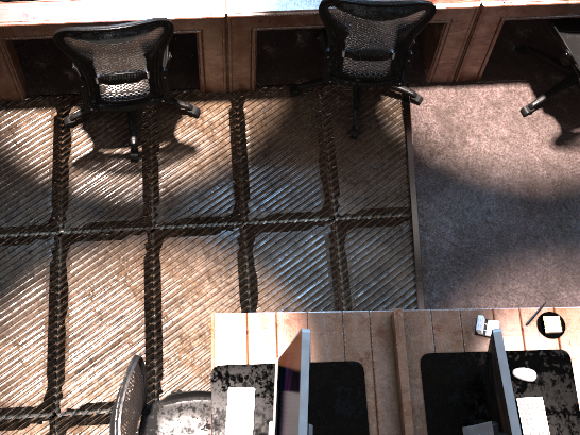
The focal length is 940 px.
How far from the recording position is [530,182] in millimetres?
5507

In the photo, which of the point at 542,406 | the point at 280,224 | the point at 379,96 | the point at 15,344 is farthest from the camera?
the point at 379,96

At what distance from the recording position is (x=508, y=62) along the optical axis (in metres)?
5.87

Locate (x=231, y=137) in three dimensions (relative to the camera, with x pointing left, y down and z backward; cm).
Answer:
(35, -47, -556)

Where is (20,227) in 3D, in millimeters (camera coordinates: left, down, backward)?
(1511, 54, -5243)

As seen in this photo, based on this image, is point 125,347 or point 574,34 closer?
point 125,347

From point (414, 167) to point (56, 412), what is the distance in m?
2.43

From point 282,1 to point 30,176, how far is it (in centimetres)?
174

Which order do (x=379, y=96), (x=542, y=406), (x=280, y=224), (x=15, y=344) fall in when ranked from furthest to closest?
(x=379, y=96) > (x=280, y=224) > (x=15, y=344) > (x=542, y=406)

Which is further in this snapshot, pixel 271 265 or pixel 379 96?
pixel 379 96

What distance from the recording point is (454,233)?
5.35 m

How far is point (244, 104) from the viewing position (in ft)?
18.6

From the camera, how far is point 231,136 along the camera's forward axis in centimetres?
556

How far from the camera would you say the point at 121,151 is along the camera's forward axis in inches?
215

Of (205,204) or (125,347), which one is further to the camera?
(205,204)

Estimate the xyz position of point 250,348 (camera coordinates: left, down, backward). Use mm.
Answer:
(180, 591, -4236)

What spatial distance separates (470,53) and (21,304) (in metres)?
2.91

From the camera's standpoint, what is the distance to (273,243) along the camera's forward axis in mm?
5270

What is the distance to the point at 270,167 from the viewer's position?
216 inches

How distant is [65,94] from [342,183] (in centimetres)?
174

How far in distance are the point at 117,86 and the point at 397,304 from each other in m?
1.92

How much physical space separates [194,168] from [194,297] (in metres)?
0.79

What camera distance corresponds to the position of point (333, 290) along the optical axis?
5.17 metres
